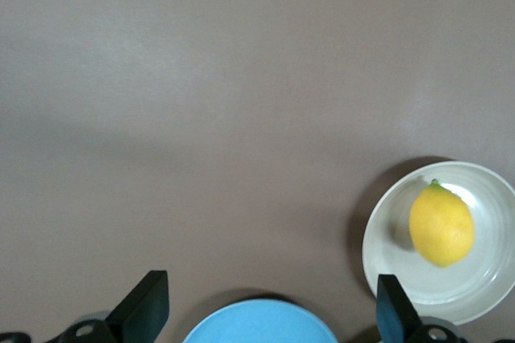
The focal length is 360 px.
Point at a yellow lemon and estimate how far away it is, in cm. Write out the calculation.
Position in the image: (442, 224)
Endpoints: (412, 206), (470, 247)
Span in the image = √((470 − 412)² + (247 − 206)²) = 71 px
Real span ≈ 7.0 cm
Depth = focal length × real span ÷ span in the image = 360 × 7.0 ÷ 71 = 35.5 cm
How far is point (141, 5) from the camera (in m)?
0.369
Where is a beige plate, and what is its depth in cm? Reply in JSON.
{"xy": [501, 249], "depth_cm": 42.1}
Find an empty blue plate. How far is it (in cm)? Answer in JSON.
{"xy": [260, 341], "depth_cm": 42.3}
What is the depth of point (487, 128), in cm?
41.5
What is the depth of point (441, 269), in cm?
42.6
